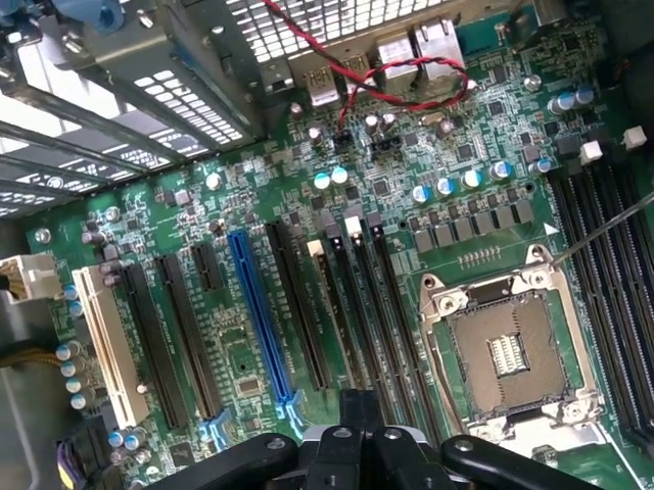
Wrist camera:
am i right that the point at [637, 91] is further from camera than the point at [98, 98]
yep

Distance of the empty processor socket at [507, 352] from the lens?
The empty processor socket at [507, 352] sits 207 millimeters from the camera.

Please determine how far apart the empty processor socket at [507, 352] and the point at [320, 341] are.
Straight-line distance, the empty processor socket at [507, 352] to the point at [320, 341]: 97 millimeters.

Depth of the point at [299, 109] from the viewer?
Measured from the camera, the point at [299, 109] is 197 millimeters away.

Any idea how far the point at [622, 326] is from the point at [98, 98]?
As the crow flies, the point at [622, 326] to the point at [98, 98] is 246 millimeters.

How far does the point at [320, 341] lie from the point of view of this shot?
The point at [320, 341] appears at a camera distance of 214 millimeters.

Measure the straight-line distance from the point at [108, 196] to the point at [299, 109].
Taking depth into account, the point at [108, 196] and the point at [299, 109] are 115 millimeters apart.

